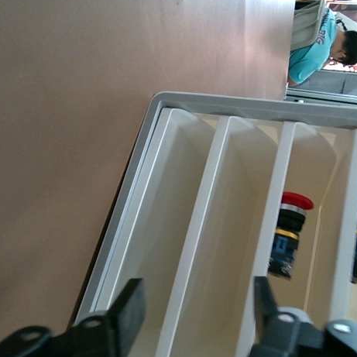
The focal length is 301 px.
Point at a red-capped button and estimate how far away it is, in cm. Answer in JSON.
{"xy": [290, 237], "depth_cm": 26.7}
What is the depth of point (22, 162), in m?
0.196
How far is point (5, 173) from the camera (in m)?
0.186
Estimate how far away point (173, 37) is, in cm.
35.4
